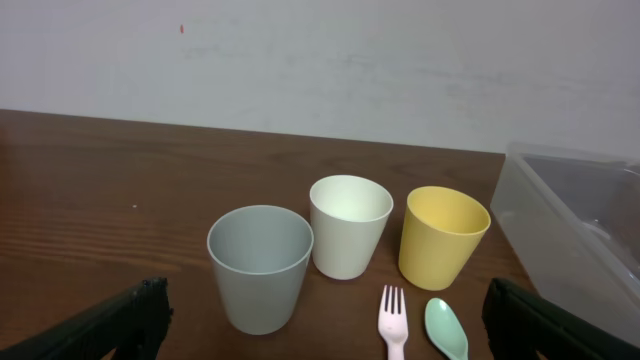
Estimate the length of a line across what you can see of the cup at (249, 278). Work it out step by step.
Actual span ≈ 9.9 cm
Edge pixels: (236, 327), (269, 206)
Apparent span = sqrt((269 - 236)^2 + (327 - 206)^2) = 125 px
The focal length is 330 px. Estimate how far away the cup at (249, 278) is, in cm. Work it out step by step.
Depth = focal length * actual span / apparent span = 330 * 9.9 / 125 = 26.1 cm
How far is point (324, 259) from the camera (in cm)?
30.9
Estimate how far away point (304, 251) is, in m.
0.258
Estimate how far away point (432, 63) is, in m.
0.549
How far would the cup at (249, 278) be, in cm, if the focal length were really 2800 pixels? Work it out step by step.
Depth = focal length * actual span / apparent span = 2800 * 9.9 / 125 = 221.8 cm
